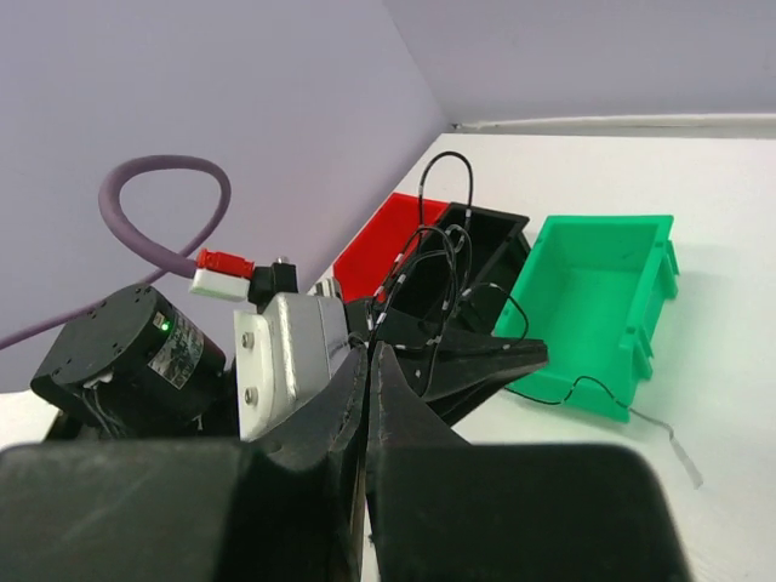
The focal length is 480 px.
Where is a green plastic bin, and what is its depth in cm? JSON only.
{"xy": [594, 285], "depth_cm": 50.1}
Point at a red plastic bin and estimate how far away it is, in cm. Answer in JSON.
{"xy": [361, 266], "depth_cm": 67.9}
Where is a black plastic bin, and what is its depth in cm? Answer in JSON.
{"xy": [500, 255], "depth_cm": 49.9}
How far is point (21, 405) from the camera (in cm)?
27.5
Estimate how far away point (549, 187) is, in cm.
64.1
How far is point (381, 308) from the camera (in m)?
0.228
